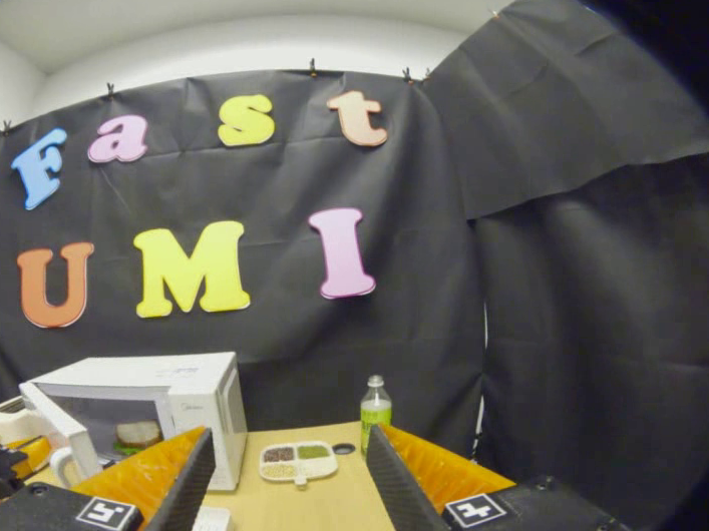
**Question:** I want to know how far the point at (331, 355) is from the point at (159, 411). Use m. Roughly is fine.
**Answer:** 0.54

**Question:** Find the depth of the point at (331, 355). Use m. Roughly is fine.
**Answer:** 0.88

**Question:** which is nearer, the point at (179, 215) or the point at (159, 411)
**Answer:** point at (159, 411)

